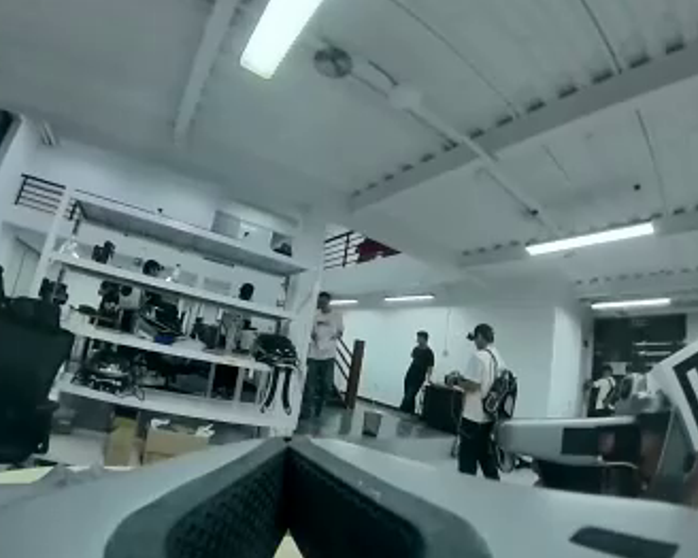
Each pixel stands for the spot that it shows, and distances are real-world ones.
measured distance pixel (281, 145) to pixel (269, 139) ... 13 cm
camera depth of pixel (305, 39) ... 148 cm
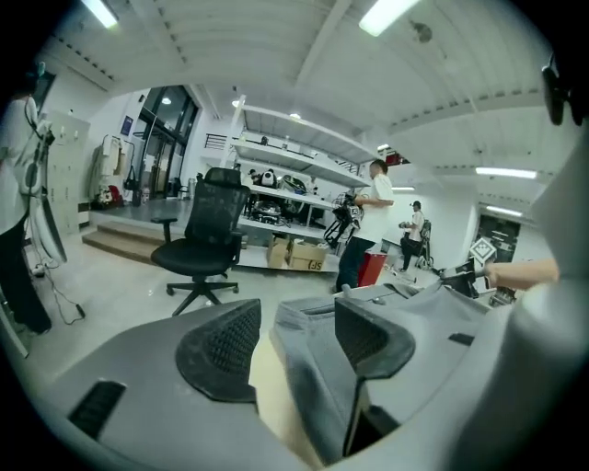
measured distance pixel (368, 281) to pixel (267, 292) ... 132 cm
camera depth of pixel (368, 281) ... 171 cm
